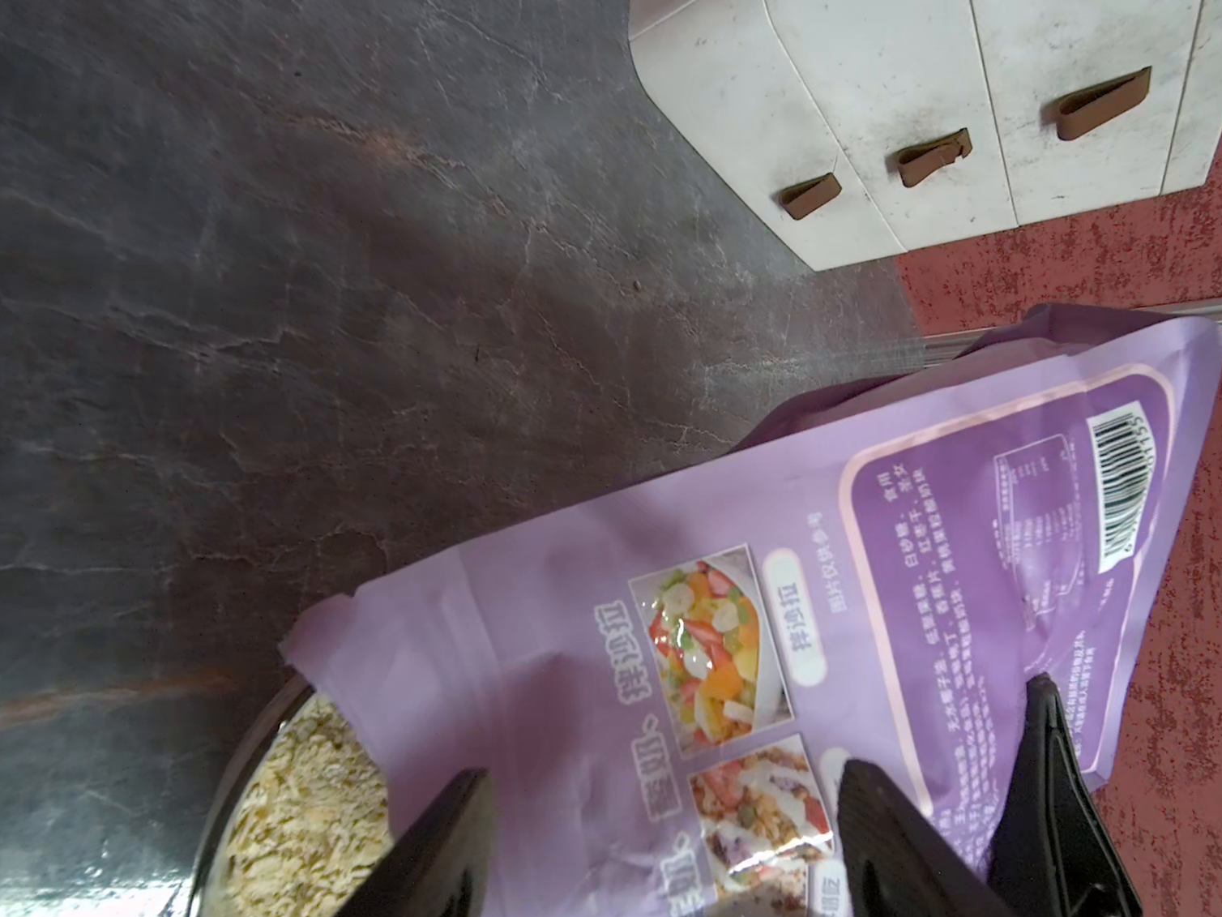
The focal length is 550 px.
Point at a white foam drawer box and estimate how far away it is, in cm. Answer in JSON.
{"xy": [897, 126], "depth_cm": 30.4}
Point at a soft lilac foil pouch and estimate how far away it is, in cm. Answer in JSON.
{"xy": [822, 599], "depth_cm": 12.2}
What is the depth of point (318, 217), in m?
0.173
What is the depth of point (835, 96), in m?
0.287
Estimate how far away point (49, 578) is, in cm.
12.9
